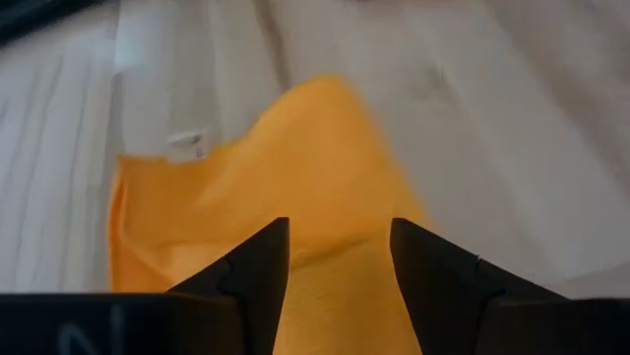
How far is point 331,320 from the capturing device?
13.9 cm

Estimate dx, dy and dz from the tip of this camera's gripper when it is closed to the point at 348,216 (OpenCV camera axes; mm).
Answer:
(5, -1, 46)

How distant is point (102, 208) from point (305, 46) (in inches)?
6.79

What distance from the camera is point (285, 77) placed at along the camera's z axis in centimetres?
21.2

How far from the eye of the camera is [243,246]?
82 millimetres

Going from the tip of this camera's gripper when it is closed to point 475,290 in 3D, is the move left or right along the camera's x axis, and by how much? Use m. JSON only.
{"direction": "right", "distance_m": 0.020}

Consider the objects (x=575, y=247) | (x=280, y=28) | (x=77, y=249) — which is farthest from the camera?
(x=280, y=28)

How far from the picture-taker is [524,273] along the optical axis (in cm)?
13.2

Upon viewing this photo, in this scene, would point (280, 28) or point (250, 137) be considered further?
point (280, 28)

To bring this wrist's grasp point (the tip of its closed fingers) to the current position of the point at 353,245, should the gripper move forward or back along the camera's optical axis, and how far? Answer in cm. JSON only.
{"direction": "forward", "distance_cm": 4.0}

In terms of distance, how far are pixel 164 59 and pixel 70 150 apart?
10.0 centimetres

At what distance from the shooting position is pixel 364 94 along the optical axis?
0.190 metres

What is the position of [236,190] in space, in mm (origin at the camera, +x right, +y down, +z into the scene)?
(-44, 6, 174)

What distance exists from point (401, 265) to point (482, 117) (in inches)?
4.32

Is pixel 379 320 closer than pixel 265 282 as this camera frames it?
No

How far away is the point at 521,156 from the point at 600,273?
2.26 inches

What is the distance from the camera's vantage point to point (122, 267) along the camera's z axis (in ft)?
0.555

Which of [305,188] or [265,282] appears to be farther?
[305,188]

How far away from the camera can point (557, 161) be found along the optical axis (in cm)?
14.7

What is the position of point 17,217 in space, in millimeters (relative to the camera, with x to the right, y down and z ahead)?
(-213, 26, 223)

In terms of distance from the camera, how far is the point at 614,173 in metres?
0.139

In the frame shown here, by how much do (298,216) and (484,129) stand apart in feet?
0.343

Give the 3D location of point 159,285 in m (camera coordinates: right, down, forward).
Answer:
(-0.080, 0.054, 0.162)

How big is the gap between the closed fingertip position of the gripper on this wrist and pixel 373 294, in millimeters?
46

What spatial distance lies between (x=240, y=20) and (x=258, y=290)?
241 millimetres

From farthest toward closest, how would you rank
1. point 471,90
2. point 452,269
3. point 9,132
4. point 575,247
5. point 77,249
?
1. point 9,132
2. point 77,249
3. point 471,90
4. point 575,247
5. point 452,269

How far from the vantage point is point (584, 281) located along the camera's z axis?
12.6 centimetres
